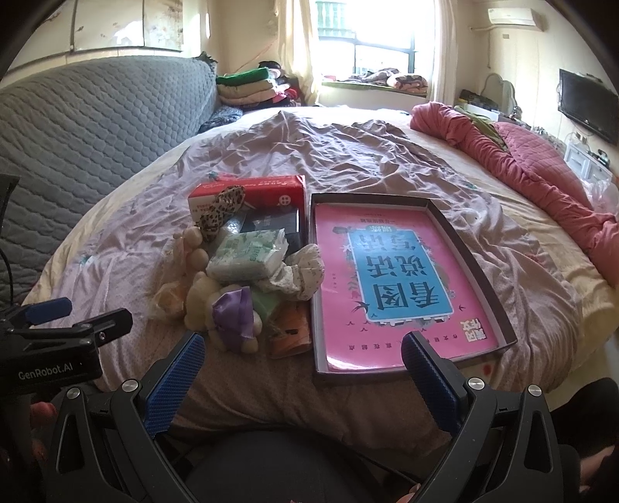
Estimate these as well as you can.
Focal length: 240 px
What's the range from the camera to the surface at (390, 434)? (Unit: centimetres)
18.7cm
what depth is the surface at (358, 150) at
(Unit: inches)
27.4in
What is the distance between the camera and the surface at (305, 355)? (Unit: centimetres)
21.4cm
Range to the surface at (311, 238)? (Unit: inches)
12.7in
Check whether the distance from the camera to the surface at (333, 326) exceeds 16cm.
yes
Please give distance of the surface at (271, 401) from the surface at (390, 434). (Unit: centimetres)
12.7cm
